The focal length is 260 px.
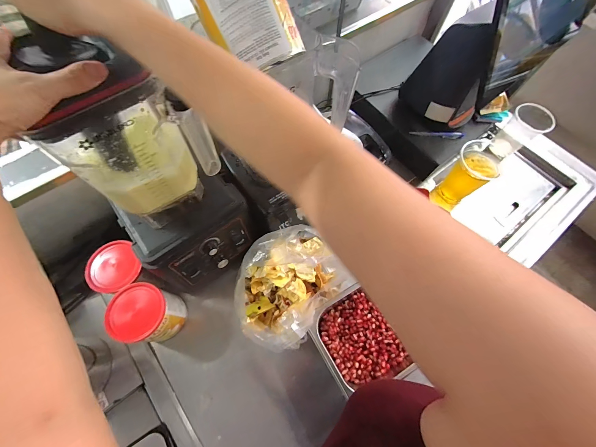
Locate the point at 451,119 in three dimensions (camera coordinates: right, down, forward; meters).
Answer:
(0.383, -0.258, 0.641)

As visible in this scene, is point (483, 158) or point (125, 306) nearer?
point (125, 306)

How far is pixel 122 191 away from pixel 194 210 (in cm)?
13.7

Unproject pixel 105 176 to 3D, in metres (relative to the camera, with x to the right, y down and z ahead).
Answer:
(-0.225, -0.055, 0.301)

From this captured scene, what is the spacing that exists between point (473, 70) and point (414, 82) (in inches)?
4.80

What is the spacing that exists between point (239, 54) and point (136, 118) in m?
0.129

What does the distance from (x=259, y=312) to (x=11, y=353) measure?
0.401 meters

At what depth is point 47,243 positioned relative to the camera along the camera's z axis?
527mm

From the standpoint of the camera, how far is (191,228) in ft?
1.489

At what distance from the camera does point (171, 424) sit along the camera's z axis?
1.599 feet

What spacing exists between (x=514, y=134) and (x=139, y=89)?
37.52 inches

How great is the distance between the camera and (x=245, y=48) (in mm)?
272

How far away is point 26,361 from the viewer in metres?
0.140

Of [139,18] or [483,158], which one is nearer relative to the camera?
[139,18]

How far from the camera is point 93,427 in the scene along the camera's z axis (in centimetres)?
15.5

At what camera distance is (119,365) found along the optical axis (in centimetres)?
53.0

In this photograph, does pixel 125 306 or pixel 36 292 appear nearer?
pixel 36 292

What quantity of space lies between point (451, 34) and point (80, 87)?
0.653m

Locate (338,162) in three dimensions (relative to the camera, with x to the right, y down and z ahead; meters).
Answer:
(0.031, -0.047, 0.197)

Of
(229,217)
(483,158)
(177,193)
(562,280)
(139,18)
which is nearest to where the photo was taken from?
(139,18)

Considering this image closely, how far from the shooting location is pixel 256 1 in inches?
10.12

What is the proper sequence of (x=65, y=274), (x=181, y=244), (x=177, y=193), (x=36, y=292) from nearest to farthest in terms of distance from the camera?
1. (x=36, y=292)
2. (x=177, y=193)
3. (x=181, y=244)
4. (x=65, y=274)

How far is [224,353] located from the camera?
54.3cm
